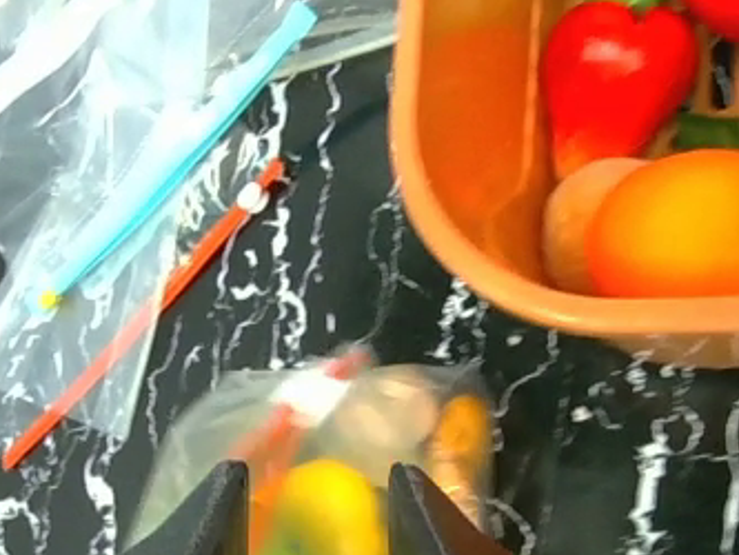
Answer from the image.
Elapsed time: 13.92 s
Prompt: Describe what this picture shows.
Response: Clear plastic zip bags with blue and red sliders lie on a black surface with white marbling, next to an orange basket holding red and orange toy-like produce, while dark gripper fingers reach in from the bottom around something yellow by a bag.

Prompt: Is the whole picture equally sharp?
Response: No, the bag near the bottom is blurrier than the rest of the picture.

Prompt: Depth estimate for pixel 32,325, please. Answer in centimetres.
Response: The image puts pixel 32,325 at a depth of 56.8 cm.

Prompt: For this image, determine the depth of the orange basket @ 462,96. Answer in centimetres.
Response: The camera sees the orange basket @ 462,96 at a depth of 31.9 cm.

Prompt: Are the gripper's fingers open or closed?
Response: Partly open

Prompt: Need to know the nearer one: pixel 717,538 or pixel 314,240.
Response: Of pixel 717,538 and pixel 314,240, the camera is closer to pixel 717,538.

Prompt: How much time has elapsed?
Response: The elapsed time is 13.92 seconds.

